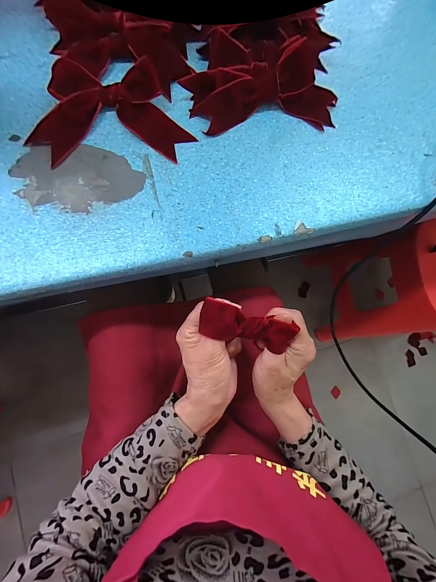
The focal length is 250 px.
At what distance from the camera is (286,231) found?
0.269 meters

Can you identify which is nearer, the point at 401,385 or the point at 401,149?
the point at 401,149

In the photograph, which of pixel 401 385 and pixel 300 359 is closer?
pixel 300 359

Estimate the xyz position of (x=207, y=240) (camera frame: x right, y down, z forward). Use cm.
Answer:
(-1.1, -5.3, 25.8)

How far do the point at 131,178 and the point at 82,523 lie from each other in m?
0.342

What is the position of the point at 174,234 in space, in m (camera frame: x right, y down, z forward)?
(-0.046, -0.059, 0.256)

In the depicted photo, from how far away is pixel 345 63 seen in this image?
12.09 inches

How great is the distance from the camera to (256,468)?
9.59 inches

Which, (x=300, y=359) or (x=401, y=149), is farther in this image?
(x=401, y=149)

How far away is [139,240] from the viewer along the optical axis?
25.1 cm

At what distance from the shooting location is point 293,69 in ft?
0.883

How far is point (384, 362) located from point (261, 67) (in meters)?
1.130

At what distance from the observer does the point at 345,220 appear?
27.7 centimetres

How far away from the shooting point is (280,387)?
0.258 meters

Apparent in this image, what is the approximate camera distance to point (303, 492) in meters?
0.238

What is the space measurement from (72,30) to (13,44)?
0.227 ft

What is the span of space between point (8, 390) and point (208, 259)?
1.044 m

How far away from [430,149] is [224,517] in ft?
1.440

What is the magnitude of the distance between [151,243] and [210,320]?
0.323 feet

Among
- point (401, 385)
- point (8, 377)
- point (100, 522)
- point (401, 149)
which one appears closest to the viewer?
point (100, 522)

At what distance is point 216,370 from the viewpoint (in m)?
0.242

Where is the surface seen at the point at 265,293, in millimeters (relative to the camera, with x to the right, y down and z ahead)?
(74, 4, 387)

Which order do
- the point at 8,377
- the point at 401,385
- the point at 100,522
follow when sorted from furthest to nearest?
the point at 401,385, the point at 8,377, the point at 100,522
